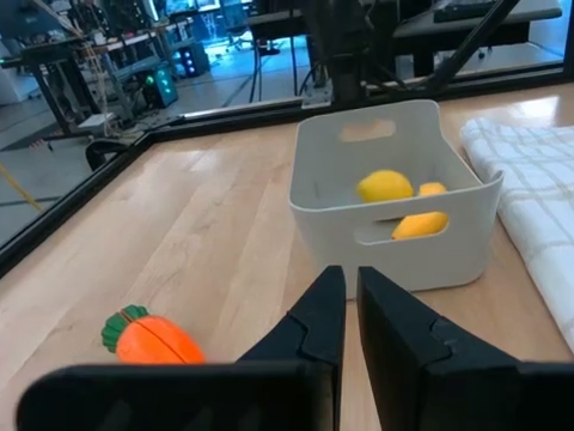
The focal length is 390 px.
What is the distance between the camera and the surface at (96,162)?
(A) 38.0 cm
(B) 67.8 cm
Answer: (B) 67.8 cm
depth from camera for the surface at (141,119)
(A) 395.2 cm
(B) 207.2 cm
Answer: (A) 395.2 cm
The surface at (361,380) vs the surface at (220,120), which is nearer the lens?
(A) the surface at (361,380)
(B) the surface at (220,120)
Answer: (A) the surface at (361,380)
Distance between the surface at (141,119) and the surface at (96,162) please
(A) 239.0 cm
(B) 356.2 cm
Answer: (B) 356.2 cm
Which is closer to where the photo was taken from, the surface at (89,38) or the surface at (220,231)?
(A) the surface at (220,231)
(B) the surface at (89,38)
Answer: (A) the surface at (220,231)
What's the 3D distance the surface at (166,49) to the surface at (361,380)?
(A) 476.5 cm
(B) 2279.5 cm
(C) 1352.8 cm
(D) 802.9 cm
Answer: (A) 476.5 cm
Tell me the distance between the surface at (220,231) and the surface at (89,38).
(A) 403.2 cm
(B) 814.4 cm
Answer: (A) 403.2 cm
